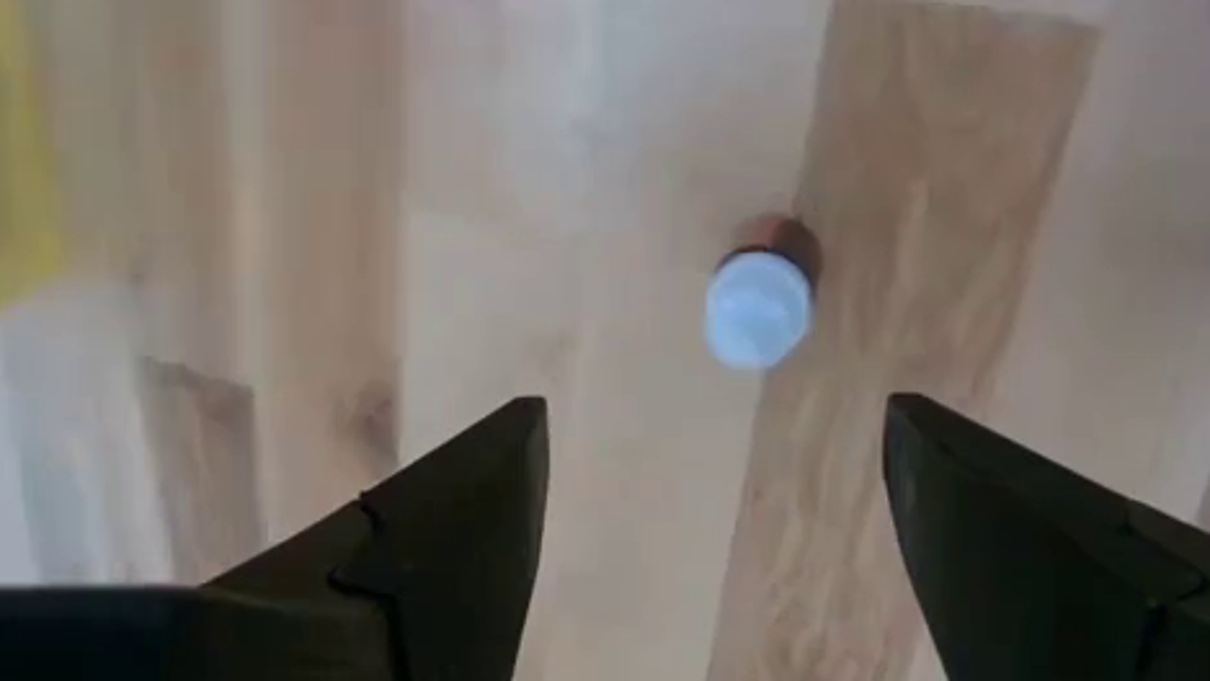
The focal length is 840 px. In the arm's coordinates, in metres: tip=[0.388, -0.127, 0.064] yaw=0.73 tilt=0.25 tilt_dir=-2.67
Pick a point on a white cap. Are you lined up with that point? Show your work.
White cap: at (757, 310)
Going straight down, the gripper lands at: (751, 362)
Gap right in the picture ≈ 0.000 m
Gap up in the picture ≈ 0.008 m
Picture right, in the arm's axes = (cos(yaw), sin(yaw)) = (cos(0.73), sin(0.73)) = (0.745, 0.667)
Picture up, in the arm's axes = (-sin(yaw), cos(yaw)) = (-0.667, 0.745)
Move = gap right × picture right + gap up × picture up = 0.000 × (0.745, 0.667) + 0.008 × (-0.667, 0.745) = (-0.005, 0.006) m
Target = tip + move = (0.388, -0.127) + (-0.005, 0.006) = (0.383, -0.121) m
Distance to move = √((-0.005)² + 0.006²) = 0.008 m
Lined up (within 0.02 m)? 0.008 < 0.02, so yes
